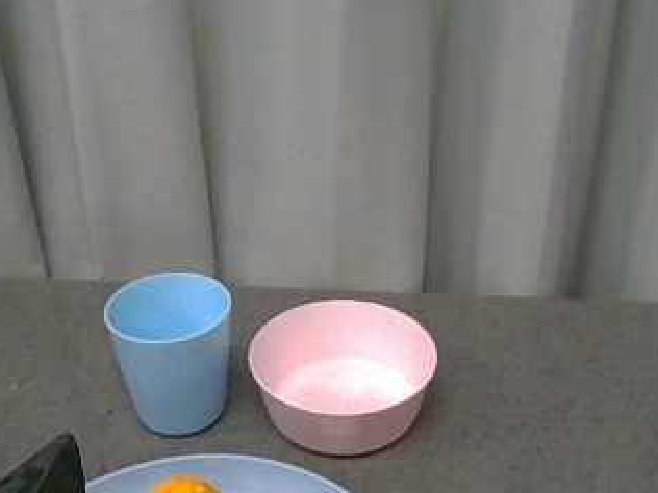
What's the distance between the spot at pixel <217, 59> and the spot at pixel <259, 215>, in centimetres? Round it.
13 centimetres.
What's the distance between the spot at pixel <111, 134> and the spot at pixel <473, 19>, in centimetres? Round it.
28 centimetres.
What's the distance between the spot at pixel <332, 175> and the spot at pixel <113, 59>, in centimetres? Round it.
18 centimetres.
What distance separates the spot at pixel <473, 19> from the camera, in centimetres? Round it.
59 centimetres.
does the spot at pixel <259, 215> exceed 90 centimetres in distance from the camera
No.
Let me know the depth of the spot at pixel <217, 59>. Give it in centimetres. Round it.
61 centimetres.
